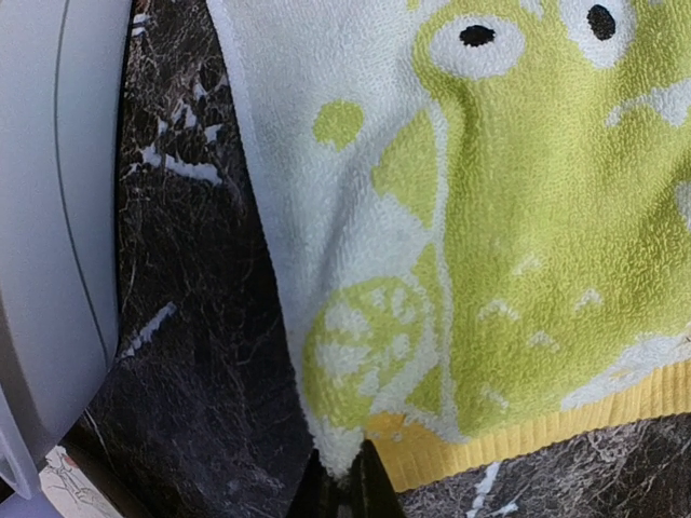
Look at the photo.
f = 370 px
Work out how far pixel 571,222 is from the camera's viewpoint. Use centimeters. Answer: 8.1 centimeters
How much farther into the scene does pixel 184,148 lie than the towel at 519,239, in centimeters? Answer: 3.1 centimeters
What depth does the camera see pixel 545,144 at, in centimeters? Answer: 7.8 centimeters
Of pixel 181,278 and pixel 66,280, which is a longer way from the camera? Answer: pixel 181,278
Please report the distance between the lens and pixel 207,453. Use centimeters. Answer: 15.6 centimeters
